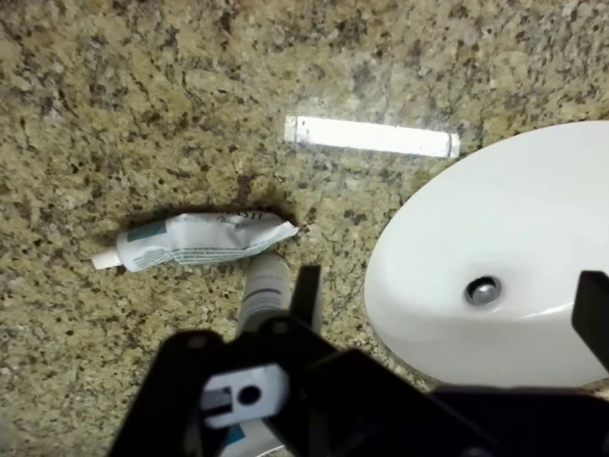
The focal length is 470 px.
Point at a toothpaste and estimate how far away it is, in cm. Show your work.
Position in the image: (198, 238)
Edges: (115, 247), (297, 228)
Span in the image = √((297 - 115)² + (247 - 228)²) = 183 px
Physical span ≈ 14.5 cm
Distance = focal length · physical span / span in the image = 470 · 14.5 / 183 = 37.2 cm
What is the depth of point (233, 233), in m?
0.38
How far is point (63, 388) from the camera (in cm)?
47.8
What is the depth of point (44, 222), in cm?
38.6
